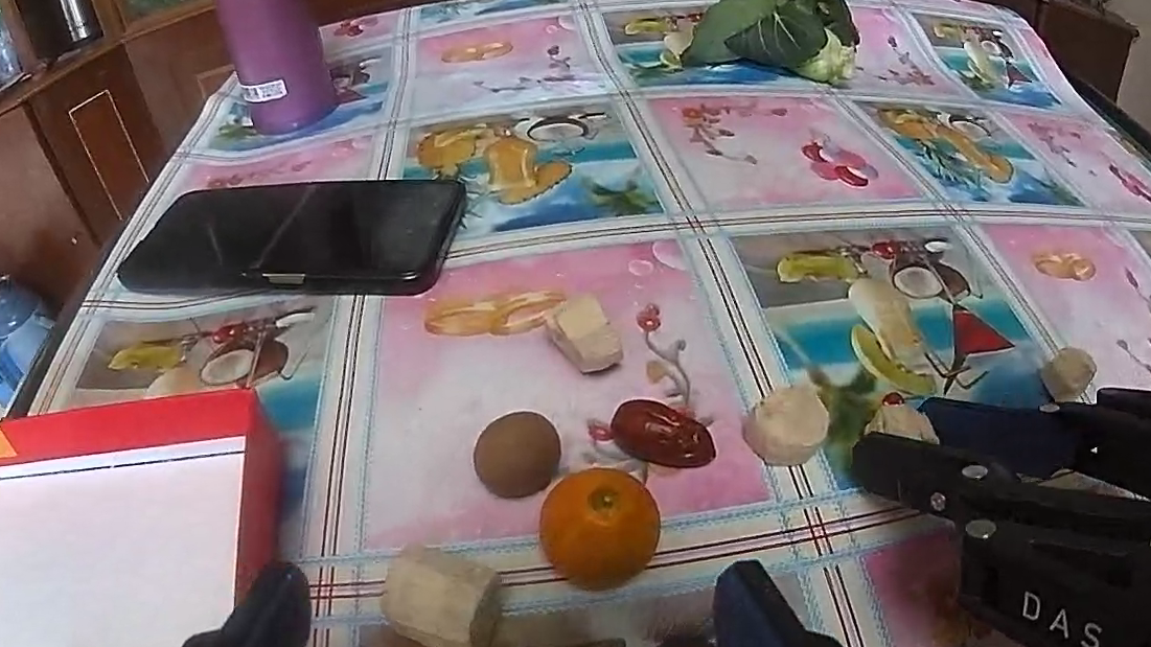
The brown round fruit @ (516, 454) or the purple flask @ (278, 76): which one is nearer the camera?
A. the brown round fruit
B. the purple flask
A
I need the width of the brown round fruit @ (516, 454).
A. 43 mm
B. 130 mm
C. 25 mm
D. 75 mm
C
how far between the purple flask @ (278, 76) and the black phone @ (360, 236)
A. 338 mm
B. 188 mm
B
